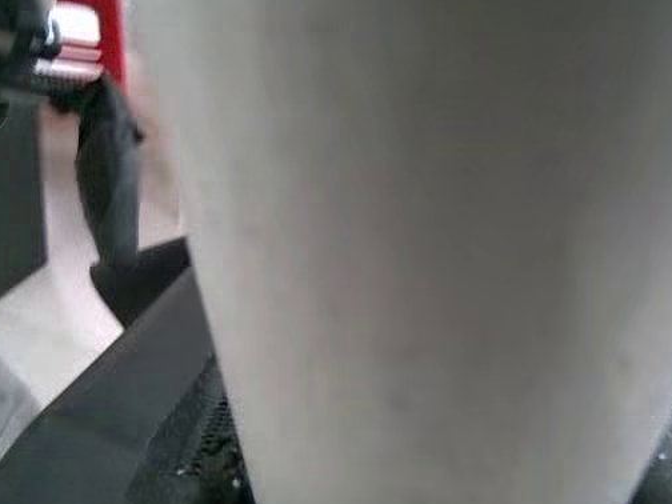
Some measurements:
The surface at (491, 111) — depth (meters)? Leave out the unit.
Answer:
0.040
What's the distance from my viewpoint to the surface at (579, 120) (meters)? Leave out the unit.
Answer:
0.040
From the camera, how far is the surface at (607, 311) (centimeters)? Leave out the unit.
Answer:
4.7
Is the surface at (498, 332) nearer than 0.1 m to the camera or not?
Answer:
yes
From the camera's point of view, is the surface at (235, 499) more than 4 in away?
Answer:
no
